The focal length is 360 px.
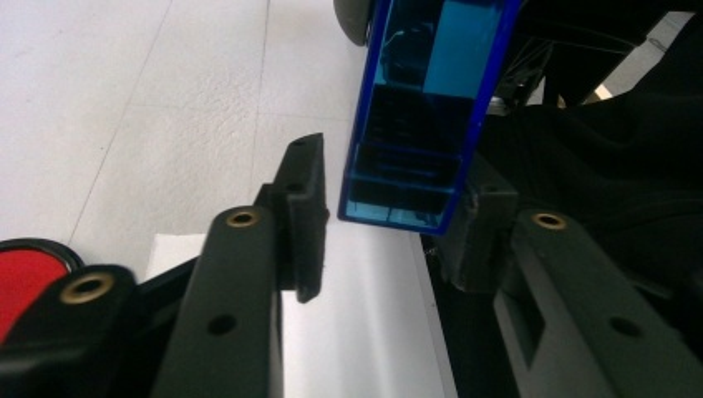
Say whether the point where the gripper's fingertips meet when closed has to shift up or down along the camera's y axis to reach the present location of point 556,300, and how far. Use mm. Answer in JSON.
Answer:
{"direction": "down", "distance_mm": 22}

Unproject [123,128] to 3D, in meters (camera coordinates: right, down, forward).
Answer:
(-0.156, -0.048, 0.244)

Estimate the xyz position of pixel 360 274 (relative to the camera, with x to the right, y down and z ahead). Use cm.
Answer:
(0.5, 4.4, 21.0)

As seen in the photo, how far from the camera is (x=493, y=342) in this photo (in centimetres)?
20.7

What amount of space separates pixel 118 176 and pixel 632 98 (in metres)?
0.35

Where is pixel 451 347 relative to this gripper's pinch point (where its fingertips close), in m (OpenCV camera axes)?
(0.051, 0.087, 0.092)

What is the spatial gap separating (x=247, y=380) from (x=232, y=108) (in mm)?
261

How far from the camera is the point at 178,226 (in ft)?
0.68

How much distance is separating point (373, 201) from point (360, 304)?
4.54 inches

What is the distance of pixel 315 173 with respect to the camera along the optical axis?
89 millimetres

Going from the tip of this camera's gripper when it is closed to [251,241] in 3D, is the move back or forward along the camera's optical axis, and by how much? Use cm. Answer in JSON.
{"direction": "back", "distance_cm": 3.8}

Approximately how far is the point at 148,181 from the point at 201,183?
0.103 feet

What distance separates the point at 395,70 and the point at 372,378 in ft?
0.49

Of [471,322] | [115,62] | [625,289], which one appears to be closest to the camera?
[625,289]

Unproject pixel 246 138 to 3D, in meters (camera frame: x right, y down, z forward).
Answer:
(-0.076, -0.044, 0.259)

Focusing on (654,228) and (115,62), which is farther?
(115,62)

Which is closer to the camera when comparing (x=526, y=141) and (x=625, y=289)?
(x=625, y=289)

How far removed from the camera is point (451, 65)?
0.09 meters

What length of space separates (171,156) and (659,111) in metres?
0.32

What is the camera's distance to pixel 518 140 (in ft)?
1.02

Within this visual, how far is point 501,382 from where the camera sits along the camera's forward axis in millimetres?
193

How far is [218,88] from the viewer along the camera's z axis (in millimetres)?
285

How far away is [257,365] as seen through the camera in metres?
0.05

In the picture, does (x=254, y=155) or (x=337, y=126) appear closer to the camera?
(x=254, y=155)

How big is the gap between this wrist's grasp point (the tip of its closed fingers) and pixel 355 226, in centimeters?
12.4

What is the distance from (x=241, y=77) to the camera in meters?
0.30

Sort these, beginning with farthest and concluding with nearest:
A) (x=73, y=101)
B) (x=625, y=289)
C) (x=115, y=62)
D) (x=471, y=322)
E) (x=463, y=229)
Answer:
1. (x=115, y=62)
2. (x=73, y=101)
3. (x=471, y=322)
4. (x=463, y=229)
5. (x=625, y=289)
